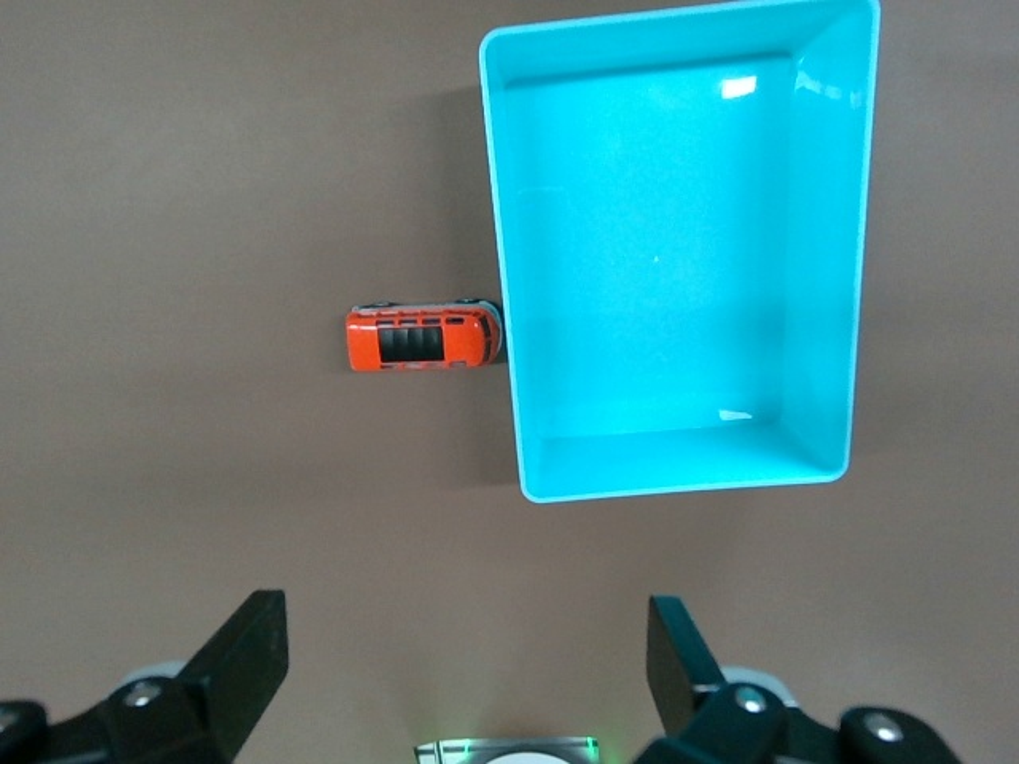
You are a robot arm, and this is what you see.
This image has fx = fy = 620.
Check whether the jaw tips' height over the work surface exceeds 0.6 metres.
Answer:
No
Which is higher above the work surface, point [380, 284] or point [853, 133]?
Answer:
Point [853, 133]
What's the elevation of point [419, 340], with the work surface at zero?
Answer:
0.054 metres
